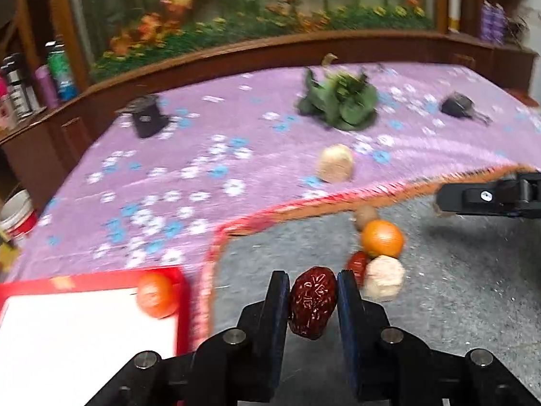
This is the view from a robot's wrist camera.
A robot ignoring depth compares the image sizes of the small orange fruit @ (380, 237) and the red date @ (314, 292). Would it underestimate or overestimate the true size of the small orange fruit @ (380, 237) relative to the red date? Underestimate.
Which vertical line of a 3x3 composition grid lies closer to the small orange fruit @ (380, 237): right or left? Right.
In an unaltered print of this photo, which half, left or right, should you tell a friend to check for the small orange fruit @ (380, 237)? Right.
